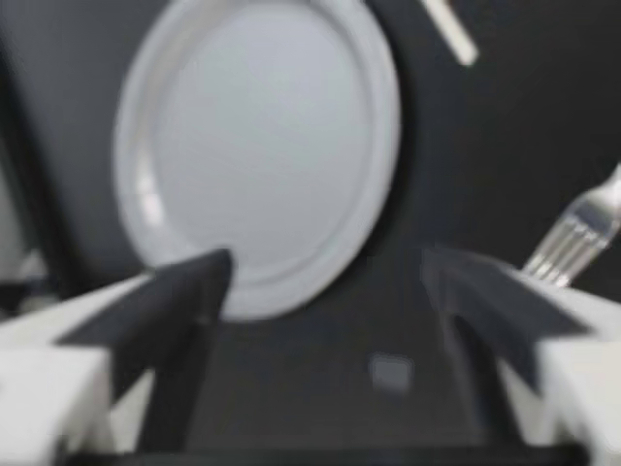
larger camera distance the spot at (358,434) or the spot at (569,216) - the spot at (358,434)
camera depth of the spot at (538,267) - 14.5 inches
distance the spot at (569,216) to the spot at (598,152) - 1.5 inches
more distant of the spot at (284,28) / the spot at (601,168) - the spot at (284,28)
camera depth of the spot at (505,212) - 14.9 inches
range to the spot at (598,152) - 13.9 inches
